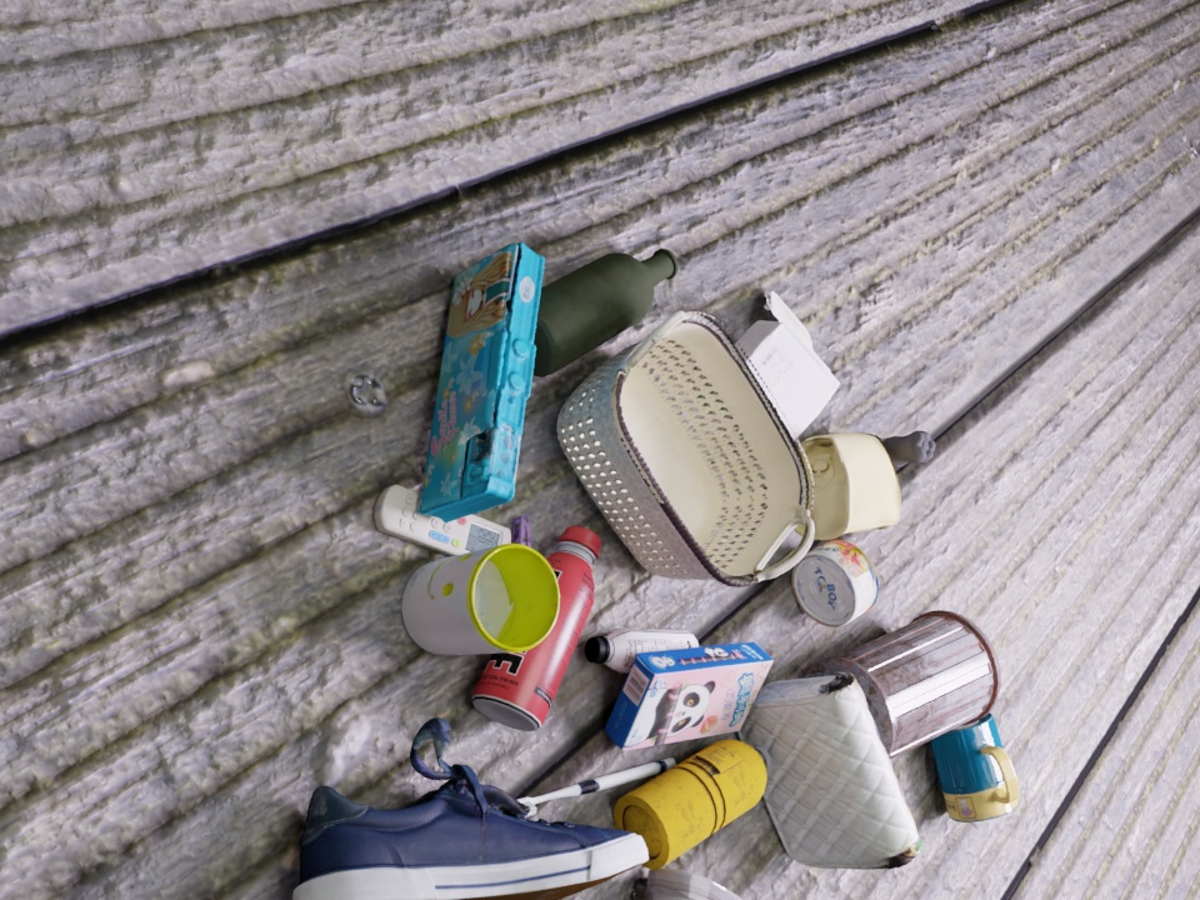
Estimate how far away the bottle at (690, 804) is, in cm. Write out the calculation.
Opposite edges: (629, 832), (756, 749)
Physical size across the view: about 14.0 cm
Apparent size = sqrt((756 - 629)^2 + (832 - 749)^2) = 152 px
Focal length: about 1150 px
Distance from the camera = focal length * physical size / apparent size = 1150 * 14.0 / 152 = 105.9 cm
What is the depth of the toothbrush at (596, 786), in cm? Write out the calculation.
Opposite edges: (522, 806), (676, 763)
Physical size across the view: about 14.0 cm
Apparent size = sqrt((676 - 522)^2 + (806 - 763)^2) = 160 px
Distance from the camera = focal length * physical size / apparent size = 1150 * 14.0 / 160 = 100.6 cm
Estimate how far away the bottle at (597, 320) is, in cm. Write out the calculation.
Opposite edges: (535, 340), (676, 257)
Physical size across the view: about 15.3 cm
Apparent size = sqrt((676 - 535)^2 + (340 - 257)^2) = 164 px
Distance from the camera = focal length * physical size / apparent size = 1150 * 15.3 / 164 = 107.3 cm
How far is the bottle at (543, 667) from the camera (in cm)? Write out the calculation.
Opposite edges: (593, 531), (497, 723)
Physical size across the view: about 18.2 cm
Apparent size = sqrt((593 - 497)^2 + (723 - 531)^2) = 215 px
Distance from the camera = focal length * physical size / apparent size = 1150 * 18.2 / 215 = 97.3 cm
